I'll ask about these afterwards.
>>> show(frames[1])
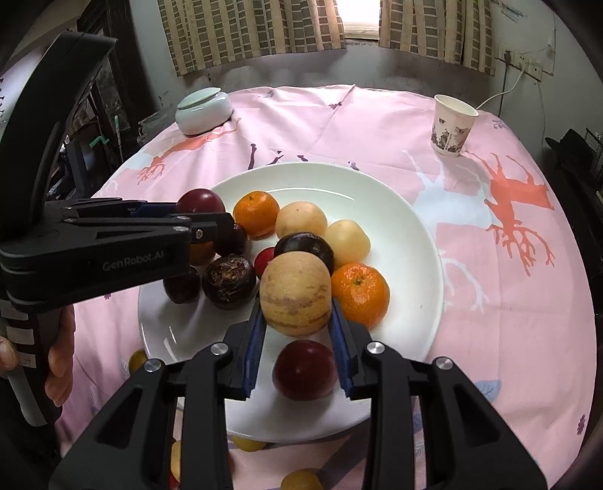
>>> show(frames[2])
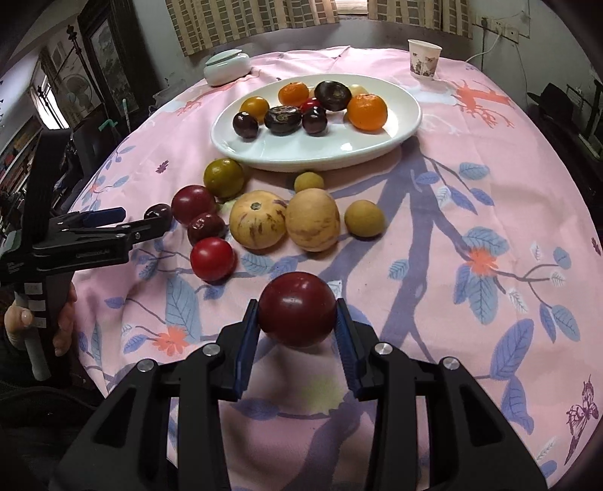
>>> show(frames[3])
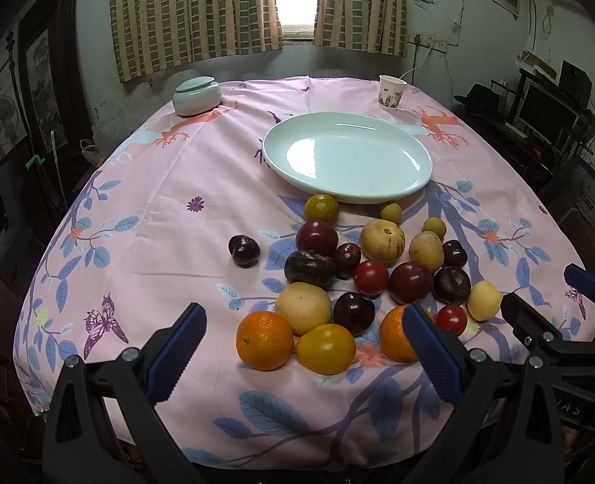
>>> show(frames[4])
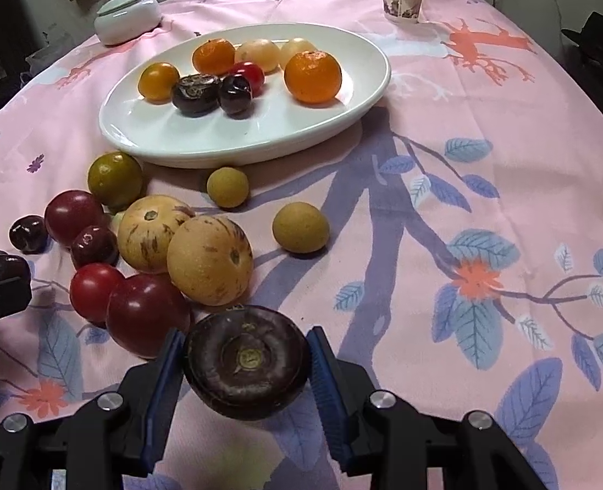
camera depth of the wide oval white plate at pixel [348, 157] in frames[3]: 35.2 cm
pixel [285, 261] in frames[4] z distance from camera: 17.8 cm
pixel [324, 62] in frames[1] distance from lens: 79.7 cm
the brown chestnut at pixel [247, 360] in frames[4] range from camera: 10.4 cm
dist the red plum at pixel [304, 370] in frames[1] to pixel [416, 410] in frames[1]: 9.2 cm
